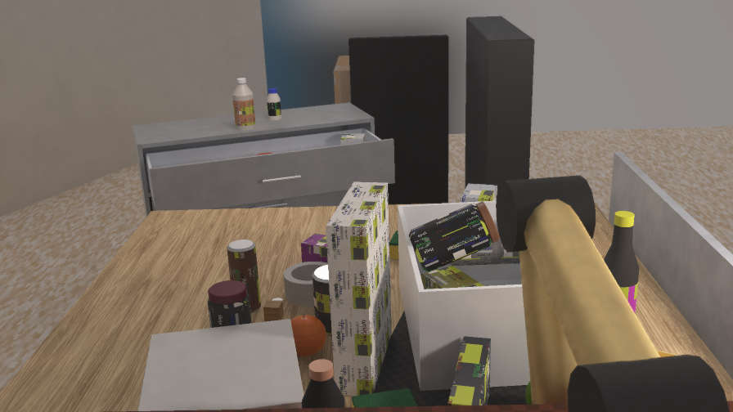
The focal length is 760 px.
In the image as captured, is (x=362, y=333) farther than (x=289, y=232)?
No

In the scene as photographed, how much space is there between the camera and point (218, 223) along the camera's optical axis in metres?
1.90

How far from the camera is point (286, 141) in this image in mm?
2663

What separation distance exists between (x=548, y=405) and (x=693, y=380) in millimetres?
224

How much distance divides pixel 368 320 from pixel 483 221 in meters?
0.28

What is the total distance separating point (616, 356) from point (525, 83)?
187.5 centimetres

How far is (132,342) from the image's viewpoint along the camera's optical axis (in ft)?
4.45

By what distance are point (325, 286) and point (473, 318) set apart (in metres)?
0.29

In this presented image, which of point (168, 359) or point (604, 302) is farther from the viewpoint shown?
point (168, 359)

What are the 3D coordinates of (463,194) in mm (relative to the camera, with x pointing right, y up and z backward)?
(195, 22, -1531)

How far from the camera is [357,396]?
43.70 inches

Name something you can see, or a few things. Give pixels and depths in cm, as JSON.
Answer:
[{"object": "block", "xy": [273, 310], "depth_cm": 140.1}, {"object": "box", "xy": [472, 373], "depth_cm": 104.9}, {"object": "can", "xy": [245, 269], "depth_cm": 140.8}]

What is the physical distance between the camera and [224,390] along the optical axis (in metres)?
1.03

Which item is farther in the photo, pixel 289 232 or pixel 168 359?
pixel 289 232

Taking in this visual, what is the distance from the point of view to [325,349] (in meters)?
1.31

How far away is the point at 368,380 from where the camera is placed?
1157mm

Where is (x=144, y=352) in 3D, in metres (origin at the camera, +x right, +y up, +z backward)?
(-0.385, -0.255, -1.320)

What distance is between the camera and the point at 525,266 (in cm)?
79.0
